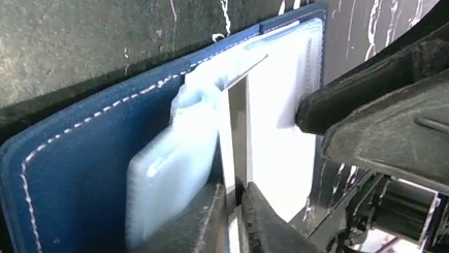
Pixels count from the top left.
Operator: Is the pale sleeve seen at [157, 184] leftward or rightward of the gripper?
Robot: Left.
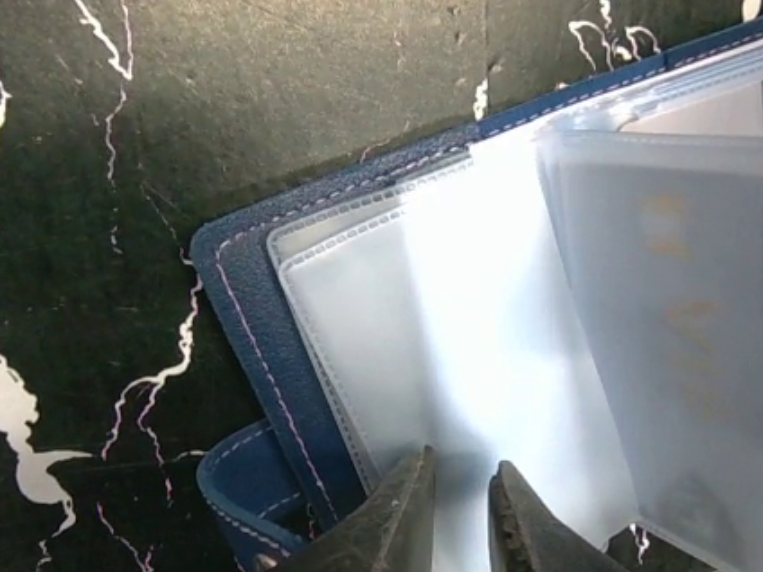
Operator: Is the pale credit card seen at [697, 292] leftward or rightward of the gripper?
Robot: Right.
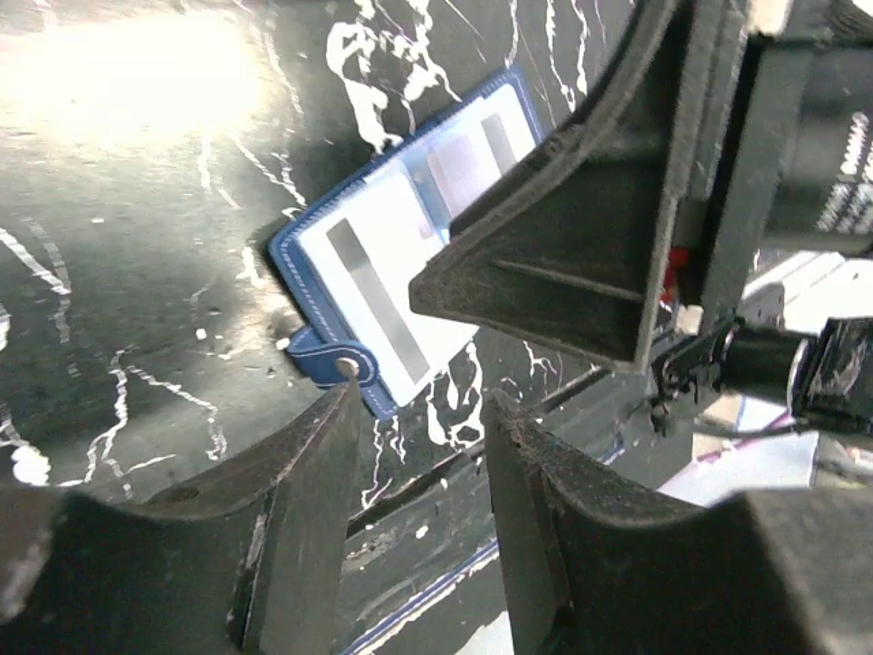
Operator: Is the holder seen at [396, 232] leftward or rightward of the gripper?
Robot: Left.
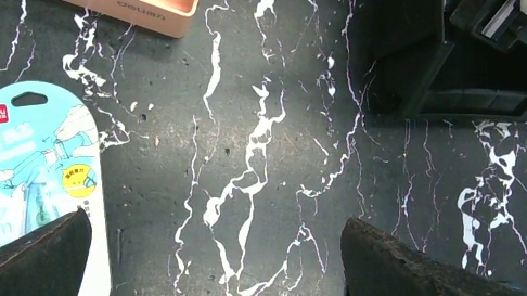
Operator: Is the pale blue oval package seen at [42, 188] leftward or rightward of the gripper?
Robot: Left.
